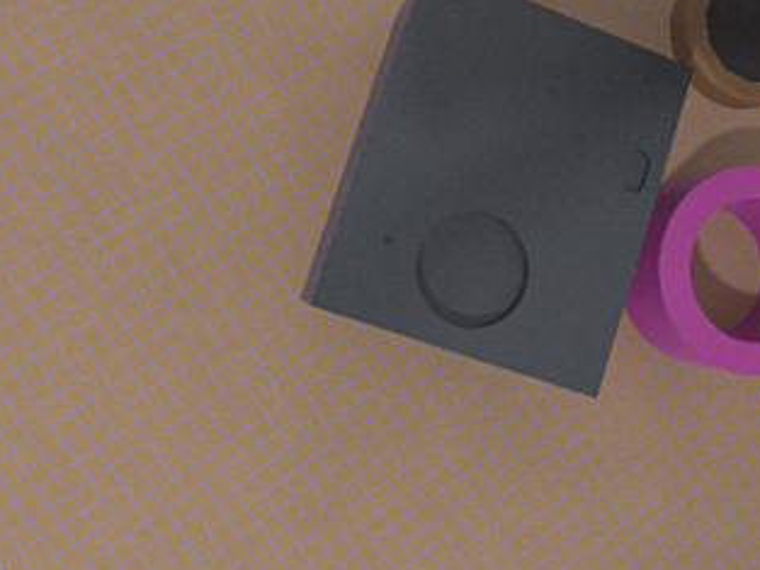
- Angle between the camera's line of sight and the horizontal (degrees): 81
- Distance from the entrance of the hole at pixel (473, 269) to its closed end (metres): 0.01
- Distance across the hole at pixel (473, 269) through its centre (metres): 0.05
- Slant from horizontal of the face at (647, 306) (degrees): 90
